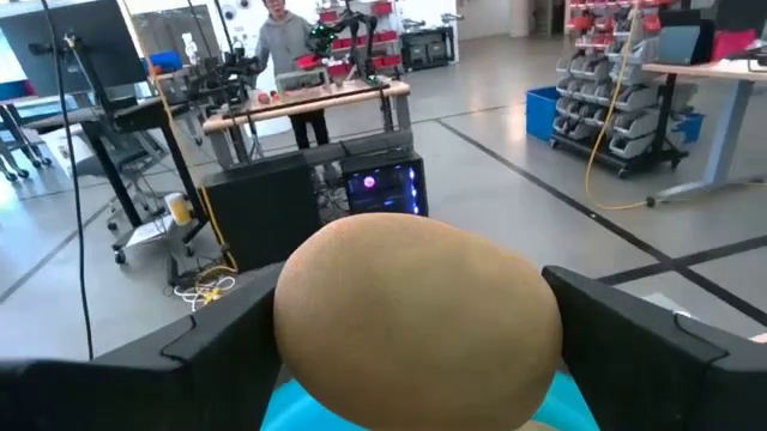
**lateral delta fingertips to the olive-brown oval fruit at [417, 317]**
left: 0.4 cm

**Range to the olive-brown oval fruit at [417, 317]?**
about 7.8 cm

